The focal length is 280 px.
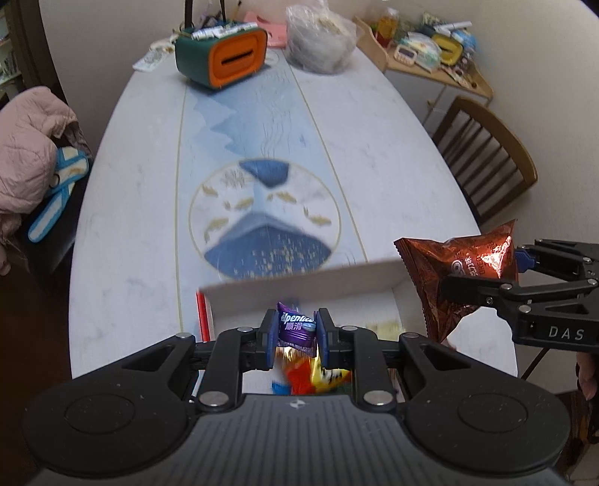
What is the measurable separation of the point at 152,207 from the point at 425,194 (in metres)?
0.528

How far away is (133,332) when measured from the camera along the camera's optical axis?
33.3 cm

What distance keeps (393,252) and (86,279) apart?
20.07 inches

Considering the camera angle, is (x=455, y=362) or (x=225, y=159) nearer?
(x=455, y=362)

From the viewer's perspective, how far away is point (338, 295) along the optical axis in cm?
39.1

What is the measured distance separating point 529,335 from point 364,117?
2.120 ft

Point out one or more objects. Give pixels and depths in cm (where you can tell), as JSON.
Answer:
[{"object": "Oreo packet", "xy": [456, 269], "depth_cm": 16.6}, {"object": "small purple Alpenliebe candy", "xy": [295, 327], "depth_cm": 14.2}, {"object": "white box", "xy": [299, 288], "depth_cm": 33.2}, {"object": "clear bag", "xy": [321, 40]}, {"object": "wooden chair", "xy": [486, 157], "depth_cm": 91.2}]

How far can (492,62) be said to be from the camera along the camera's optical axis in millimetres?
820

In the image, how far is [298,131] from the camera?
1.831 ft

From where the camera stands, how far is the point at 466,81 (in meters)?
0.887

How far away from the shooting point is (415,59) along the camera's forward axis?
0.793 m

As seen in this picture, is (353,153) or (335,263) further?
(353,153)

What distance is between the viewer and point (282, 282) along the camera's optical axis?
12.01 inches

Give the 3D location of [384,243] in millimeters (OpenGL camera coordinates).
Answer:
(151, 11, -466)

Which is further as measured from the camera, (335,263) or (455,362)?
(335,263)

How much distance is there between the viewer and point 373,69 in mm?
775

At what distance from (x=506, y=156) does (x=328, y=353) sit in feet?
3.829

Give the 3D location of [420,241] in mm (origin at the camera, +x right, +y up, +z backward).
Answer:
(90, 6, -190)
